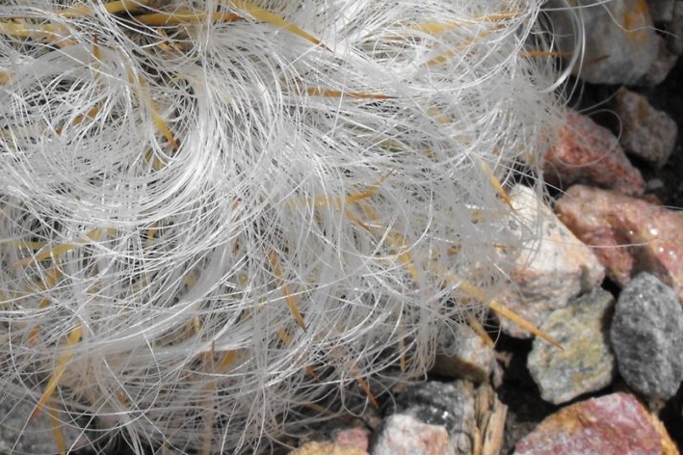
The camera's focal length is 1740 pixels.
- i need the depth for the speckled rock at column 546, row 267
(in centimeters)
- I'd say 35.1 cm.
